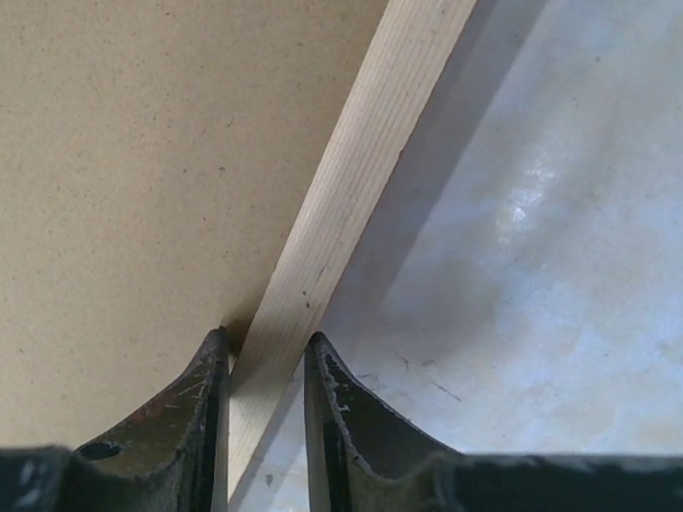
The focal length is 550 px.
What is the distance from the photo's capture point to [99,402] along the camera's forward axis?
0.17 metres

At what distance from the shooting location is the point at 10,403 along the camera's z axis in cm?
17.2

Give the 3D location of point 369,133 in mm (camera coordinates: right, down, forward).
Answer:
(6, -28, 128)

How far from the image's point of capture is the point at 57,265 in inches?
6.00

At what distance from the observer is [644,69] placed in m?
0.12

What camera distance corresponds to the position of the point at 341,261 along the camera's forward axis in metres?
0.14

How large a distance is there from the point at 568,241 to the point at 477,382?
44 millimetres

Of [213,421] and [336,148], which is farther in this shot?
[336,148]

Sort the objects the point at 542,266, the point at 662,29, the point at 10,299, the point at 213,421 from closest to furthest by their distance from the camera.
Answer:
the point at 213,421 < the point at 662,29 < the point at 542,266 < the point at 10,299

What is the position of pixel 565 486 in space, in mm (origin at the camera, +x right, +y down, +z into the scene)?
(14, 14, 34)

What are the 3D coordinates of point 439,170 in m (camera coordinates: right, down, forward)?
(0.023, -0.020, 0.132)

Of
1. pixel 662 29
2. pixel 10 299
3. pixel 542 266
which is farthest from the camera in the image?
pixel 10 299

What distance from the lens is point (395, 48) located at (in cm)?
12.2

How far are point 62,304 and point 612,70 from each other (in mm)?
154

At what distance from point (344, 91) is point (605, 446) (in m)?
0.12

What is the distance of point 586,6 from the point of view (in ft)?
0.38

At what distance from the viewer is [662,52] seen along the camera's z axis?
0.383 ft

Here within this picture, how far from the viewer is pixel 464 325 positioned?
0.477ft

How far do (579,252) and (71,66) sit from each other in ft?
0.44

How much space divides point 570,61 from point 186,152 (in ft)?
0.30

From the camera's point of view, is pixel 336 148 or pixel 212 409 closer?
pixel 212 409

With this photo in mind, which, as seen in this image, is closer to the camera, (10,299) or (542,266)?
(542,266)
